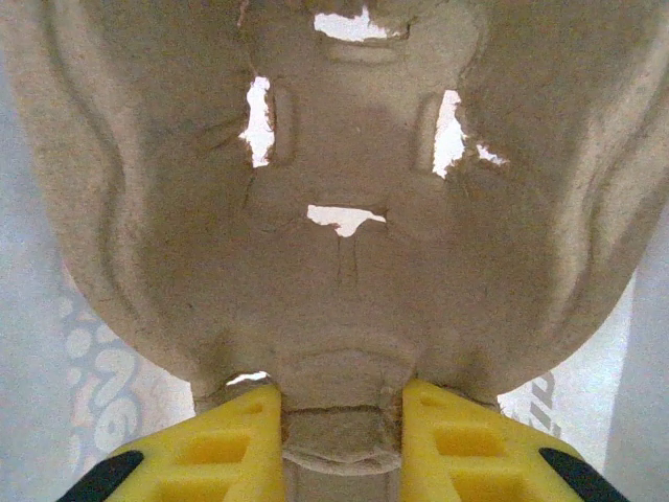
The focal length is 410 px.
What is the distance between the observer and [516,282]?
86 mm

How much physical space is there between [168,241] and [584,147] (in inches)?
3.10

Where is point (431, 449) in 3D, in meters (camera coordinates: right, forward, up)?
(0.015, 0.063, -0.031)

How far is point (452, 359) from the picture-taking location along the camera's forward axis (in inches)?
3.57

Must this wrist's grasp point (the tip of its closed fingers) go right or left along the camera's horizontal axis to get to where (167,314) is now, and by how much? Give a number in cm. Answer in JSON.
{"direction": "left", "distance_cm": 3.5}

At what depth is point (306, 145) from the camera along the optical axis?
0.104 metres

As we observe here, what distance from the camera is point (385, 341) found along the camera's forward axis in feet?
0.281

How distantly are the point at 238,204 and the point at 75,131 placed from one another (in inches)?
1.60

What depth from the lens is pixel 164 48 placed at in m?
0.071

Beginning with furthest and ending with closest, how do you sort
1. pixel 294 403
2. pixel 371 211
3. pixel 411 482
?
pixel 371 211, pixel 294 403, pixel 411 482

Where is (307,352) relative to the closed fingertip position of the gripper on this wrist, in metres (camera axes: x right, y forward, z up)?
(-0.007, -0.008, 0.014)

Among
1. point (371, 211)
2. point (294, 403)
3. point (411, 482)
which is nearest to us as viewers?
point (411, 482)

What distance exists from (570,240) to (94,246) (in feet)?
0.281

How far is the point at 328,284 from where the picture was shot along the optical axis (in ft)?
0.312

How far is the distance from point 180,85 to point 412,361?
7.1 cm

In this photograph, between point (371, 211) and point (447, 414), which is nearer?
point (447, 414)

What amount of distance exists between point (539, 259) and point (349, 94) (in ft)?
0.188

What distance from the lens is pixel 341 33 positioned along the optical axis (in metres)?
0.093

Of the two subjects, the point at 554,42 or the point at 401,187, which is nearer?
the point at 554,42

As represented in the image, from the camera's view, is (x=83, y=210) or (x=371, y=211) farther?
(x=371, y=211)

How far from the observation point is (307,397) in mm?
86

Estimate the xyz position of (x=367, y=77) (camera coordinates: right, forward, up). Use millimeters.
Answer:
(7, 97, 41)

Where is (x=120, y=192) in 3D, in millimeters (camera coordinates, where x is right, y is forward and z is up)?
(-38, 71, 10)

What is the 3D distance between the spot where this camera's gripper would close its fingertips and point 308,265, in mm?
34

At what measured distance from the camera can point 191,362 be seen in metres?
0.084

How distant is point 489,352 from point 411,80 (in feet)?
0.212
